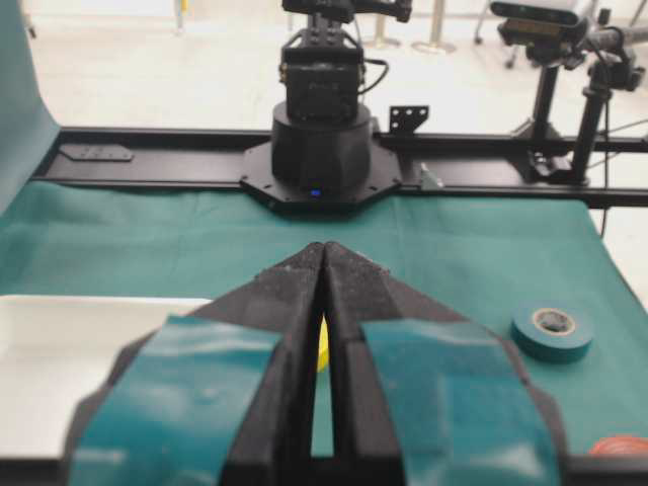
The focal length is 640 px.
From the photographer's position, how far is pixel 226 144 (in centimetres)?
95.0

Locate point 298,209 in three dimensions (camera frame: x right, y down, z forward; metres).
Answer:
(-0.021, -0.036, 0.785)

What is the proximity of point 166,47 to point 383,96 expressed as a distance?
5.007ft

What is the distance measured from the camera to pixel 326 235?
0.760 metres

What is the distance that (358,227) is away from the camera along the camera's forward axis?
30.71 inches

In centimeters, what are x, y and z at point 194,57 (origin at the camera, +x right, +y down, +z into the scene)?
(-69.9, -105.3, 373.8)

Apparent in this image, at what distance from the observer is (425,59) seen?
3.771 metres

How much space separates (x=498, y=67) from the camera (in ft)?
11.975

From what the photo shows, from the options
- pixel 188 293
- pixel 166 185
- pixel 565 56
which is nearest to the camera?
pixel 188 293

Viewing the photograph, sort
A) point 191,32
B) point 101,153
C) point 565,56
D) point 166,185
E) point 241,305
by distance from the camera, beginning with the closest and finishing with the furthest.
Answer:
point 241,305 → point 565,56 → point 166,185 → point 101,153 → point 191,32

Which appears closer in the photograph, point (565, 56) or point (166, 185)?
point (565, 56)

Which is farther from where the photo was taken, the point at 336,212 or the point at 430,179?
the point at 430,179

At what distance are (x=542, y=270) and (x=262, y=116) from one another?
236.0cm

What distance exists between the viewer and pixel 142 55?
3.760m

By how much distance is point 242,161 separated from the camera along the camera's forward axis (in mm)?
919

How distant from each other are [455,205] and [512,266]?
0.490ft

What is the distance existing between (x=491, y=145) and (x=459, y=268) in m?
0.342

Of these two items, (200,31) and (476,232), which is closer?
(476,232)

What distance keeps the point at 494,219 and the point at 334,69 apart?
0.895 feet

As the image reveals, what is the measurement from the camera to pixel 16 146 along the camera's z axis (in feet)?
2.616

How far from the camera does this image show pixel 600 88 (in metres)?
0.830

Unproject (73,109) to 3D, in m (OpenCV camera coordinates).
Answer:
(-1.116, -0.594, 2.967)

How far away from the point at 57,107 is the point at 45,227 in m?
2.456
